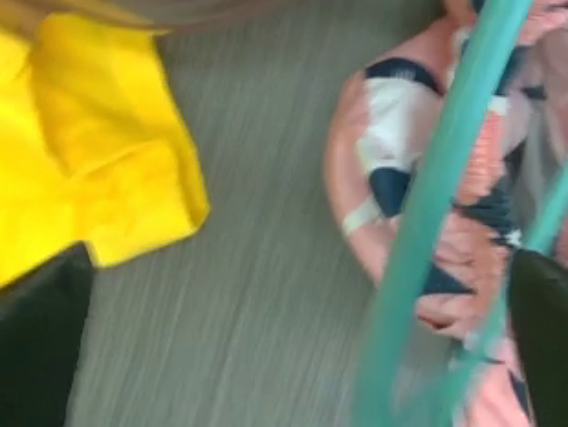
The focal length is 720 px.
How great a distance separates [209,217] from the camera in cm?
40.5

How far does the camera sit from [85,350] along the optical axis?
1.380ft

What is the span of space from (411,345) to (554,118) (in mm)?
145

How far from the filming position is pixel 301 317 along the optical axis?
39.5cm

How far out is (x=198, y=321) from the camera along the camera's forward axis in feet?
1.334

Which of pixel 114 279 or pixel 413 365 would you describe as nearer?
pixel 413 365

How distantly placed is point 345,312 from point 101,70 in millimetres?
185

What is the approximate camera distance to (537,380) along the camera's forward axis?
131mm

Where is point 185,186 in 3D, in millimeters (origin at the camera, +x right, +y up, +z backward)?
(-53, 15, -395)

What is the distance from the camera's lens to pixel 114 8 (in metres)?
0.317

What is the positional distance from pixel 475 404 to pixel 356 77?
0.171m

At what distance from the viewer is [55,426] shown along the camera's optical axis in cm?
13.1

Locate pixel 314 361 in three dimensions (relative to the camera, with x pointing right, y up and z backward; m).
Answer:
(0.017, -0.080, -0.393)

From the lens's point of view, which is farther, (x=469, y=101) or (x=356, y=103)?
(x=356, y=103)

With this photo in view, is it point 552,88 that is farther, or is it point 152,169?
point 152,169

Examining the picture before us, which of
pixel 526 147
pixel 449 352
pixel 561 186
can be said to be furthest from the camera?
pixel 449 352

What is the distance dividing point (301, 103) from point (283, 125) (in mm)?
16

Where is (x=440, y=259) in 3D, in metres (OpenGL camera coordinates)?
(0.064, -0.019, -0.292)

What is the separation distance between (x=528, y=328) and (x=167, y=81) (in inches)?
12.24

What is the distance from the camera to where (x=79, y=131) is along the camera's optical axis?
1.244ft

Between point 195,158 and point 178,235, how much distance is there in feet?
0.155

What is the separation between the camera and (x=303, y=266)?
394 mm

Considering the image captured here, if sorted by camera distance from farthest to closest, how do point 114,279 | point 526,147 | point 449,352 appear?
point 114,279
point 449,352
point 526,147
